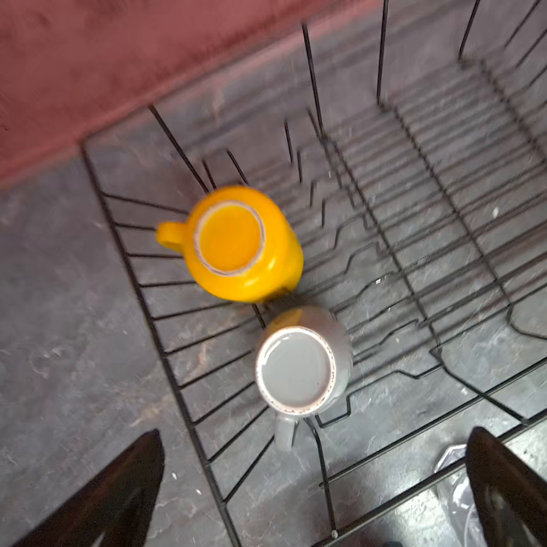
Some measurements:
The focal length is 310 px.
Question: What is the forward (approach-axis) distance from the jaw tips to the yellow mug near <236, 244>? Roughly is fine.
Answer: Around 14 cm

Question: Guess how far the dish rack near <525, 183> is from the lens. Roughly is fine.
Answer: Around 34 cm

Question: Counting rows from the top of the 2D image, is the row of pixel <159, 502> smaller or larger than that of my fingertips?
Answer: Larger

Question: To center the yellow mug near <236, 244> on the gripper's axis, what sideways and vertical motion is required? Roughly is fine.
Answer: 5 cm to the left, 1 cm up

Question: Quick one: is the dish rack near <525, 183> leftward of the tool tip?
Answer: No

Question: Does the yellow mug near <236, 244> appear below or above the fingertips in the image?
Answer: Above

